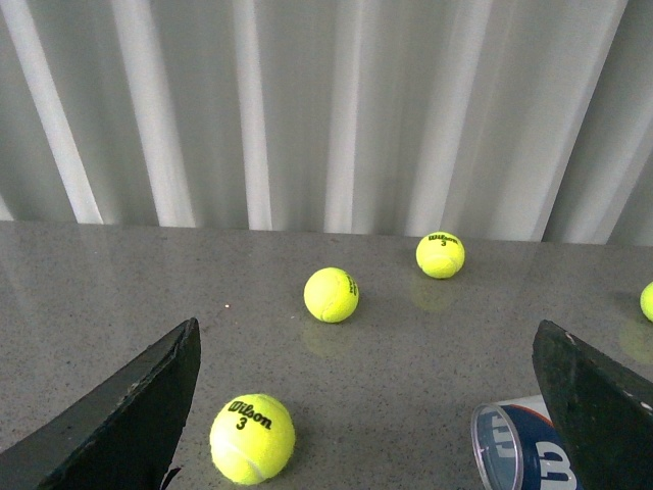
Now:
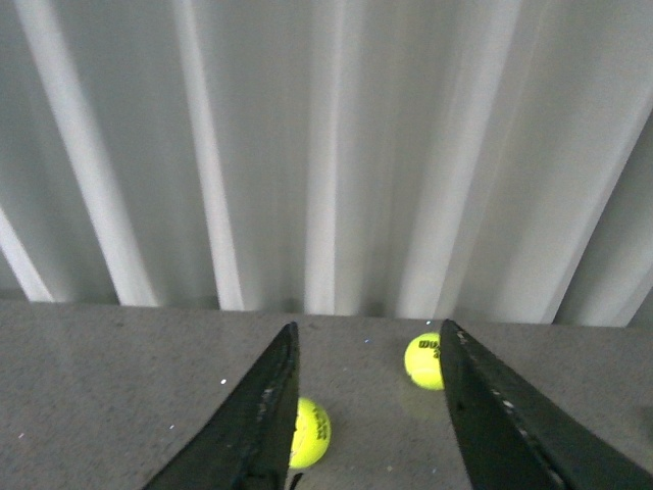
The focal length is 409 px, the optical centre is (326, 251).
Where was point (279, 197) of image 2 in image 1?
[306, 119]
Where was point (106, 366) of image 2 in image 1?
[158, 264]
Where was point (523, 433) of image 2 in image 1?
on the gripper
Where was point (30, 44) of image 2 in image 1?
out of view
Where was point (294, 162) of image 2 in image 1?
[320, 86]
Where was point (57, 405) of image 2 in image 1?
[121, 288]
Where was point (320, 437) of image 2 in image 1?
[352, 292]
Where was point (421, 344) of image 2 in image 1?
[431, 238]
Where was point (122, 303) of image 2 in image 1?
[163, 224]
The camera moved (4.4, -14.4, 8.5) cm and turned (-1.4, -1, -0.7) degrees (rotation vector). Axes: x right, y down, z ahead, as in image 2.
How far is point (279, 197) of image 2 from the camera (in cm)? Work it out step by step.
Match in image 1: (306, 119)
Lens distortion: small
Corrected for the turn = (306, 119) rotated by (1.4, 1, 0.7) degrees = (315, 108)
Disparity in y = 108 − 197 = -89 px
Pixels from centre = 108 − 251 = -143 px
Depth = (focal length × move down − pixels from centre × move ahead) / disparity = (409 × (-14.4) − (-143) × 8.5) / (-89) = (-5889.6 − (-1215.5)) / (-89) = -4674.1 / (-89) = 52.5 cm
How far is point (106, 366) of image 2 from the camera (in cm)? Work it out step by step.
Match in image 1: (158, 264)
Lens distortion: small
Corrected for the turn = (158, 264) rotated by (1.4, 1, 0.7) degrees = (166, 252)
Disparity in y = 252 − 366 = -114 px
Pixels from centre = 252 − 251 = 1 px
Depth = (focal length × move down − pixels from centre × move ahead) / disparity = (409 × (-14.4) − 1 × 8.5) / (-114) = (-5889.6 − 8.5) / (-114) = -5898.1 / (-114) = 51.7 cm
